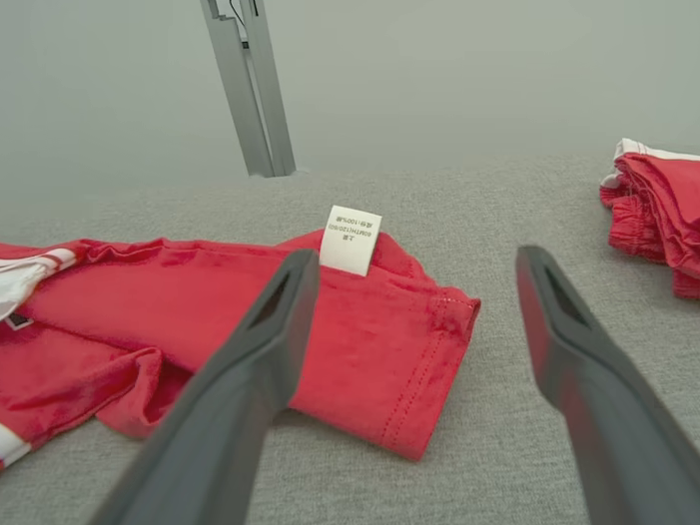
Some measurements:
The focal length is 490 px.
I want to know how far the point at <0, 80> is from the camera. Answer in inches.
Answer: 28 in from the camera.
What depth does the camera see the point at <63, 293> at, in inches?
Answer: Looks like 11 in.
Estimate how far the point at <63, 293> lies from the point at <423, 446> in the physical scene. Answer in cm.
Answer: About 21 cm.
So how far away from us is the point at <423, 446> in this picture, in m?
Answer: About 0.20 m.
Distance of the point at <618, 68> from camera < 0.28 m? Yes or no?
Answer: No.
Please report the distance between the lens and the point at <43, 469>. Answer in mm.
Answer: 227 mm.
